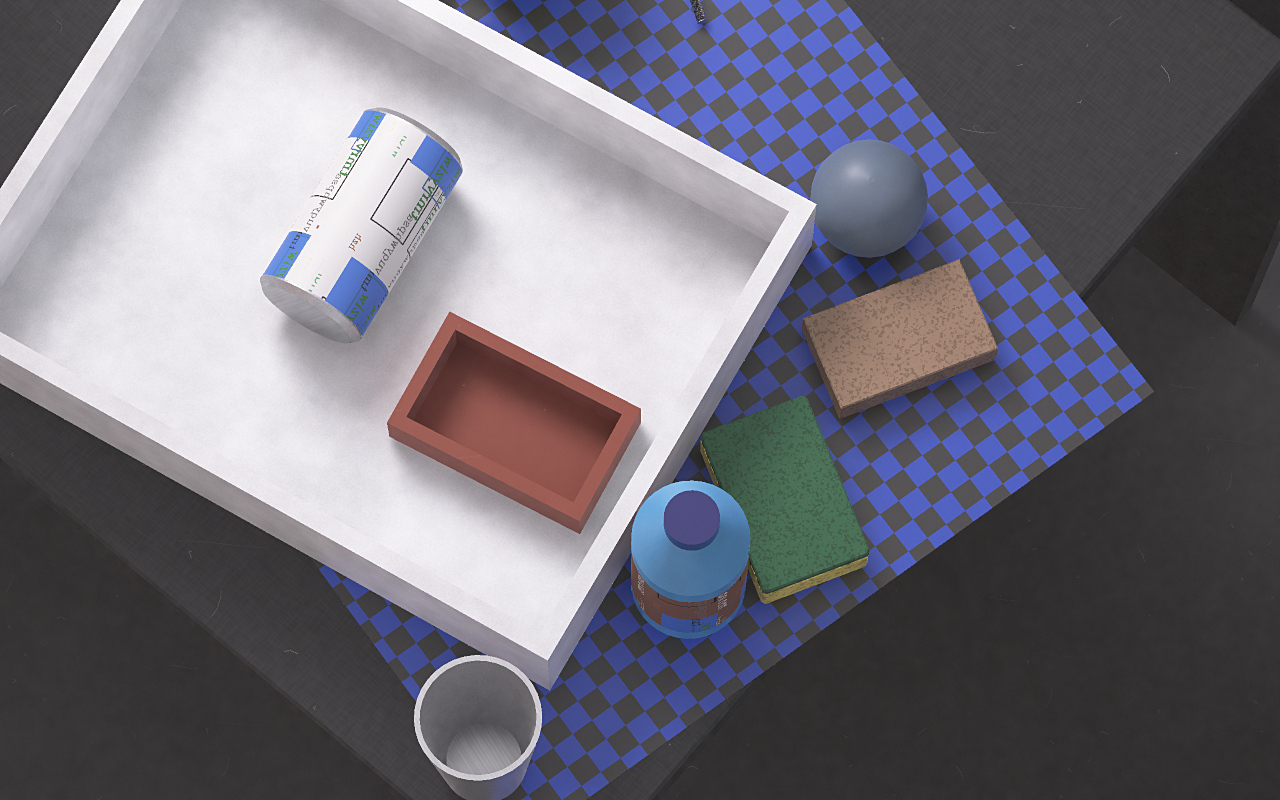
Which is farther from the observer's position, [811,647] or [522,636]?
[811,647]

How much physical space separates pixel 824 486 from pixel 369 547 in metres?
0.259

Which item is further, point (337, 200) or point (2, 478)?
point (2, 478)

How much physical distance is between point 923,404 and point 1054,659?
72.8 cm

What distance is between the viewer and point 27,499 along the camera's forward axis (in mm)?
3431

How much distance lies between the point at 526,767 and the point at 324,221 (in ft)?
1.078

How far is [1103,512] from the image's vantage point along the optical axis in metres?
3.431

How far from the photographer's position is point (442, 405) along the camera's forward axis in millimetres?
2701

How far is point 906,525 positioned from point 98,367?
467 mm

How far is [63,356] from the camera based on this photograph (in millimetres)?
2712

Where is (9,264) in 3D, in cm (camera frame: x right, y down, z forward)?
(-35.8, -7.7, 271.5)

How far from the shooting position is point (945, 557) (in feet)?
11.225

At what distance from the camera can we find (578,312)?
272.0cm

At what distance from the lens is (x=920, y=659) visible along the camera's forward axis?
340.0cm

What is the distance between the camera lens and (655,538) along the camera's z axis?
2563 mm

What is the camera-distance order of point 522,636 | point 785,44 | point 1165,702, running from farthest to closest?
point 1165,702, point 785,44, point 522,636

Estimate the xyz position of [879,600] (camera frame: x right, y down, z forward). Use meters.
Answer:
(0.171, 0.143, 3.412)
